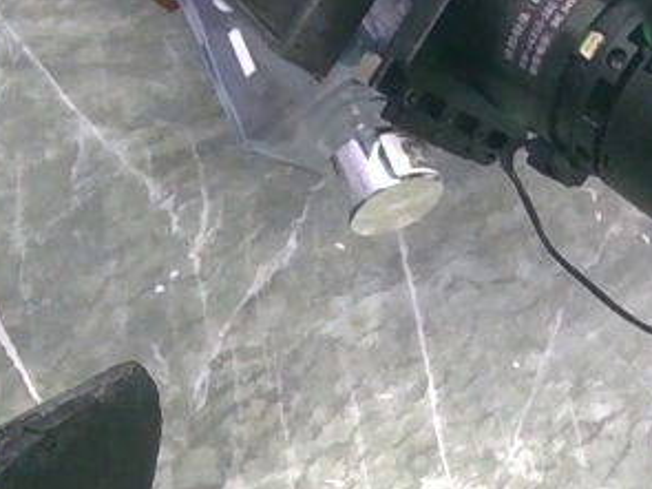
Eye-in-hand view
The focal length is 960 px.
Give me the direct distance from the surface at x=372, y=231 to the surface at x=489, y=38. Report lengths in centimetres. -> About 7.9 cm.
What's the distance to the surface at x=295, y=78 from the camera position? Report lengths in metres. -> The camera is 0.333 m from the surface at x=295, y=78.
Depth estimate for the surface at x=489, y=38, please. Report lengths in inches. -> It's about 10.5 in away.
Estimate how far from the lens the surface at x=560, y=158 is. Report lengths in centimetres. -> 26.9 cm, roughly.
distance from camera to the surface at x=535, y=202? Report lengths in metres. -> The surface at x=535, y=202 sits about 0.540 m away.
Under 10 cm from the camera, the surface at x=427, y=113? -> No
